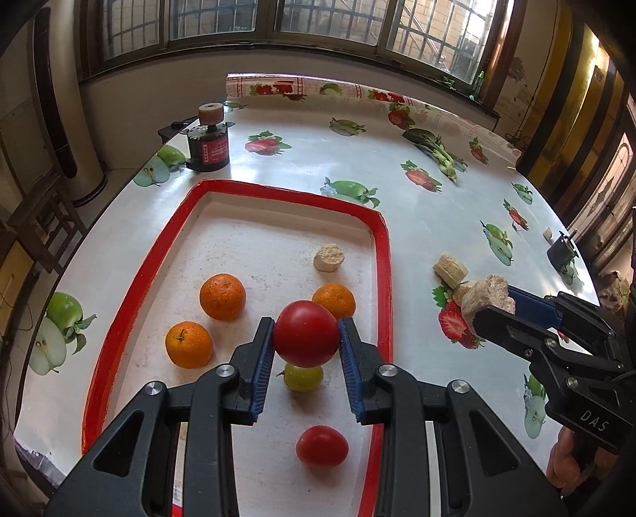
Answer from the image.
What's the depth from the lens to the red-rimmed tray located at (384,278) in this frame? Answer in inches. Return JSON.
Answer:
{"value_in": 8.2}
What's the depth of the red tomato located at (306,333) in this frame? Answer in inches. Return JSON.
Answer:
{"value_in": 4.0}
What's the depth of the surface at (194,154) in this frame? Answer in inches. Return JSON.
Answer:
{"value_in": 11.1}
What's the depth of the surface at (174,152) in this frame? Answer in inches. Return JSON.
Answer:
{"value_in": 11.7}
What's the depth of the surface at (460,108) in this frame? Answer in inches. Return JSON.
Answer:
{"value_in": 37.6}
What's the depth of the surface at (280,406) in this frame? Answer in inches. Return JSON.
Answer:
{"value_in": 6.0}
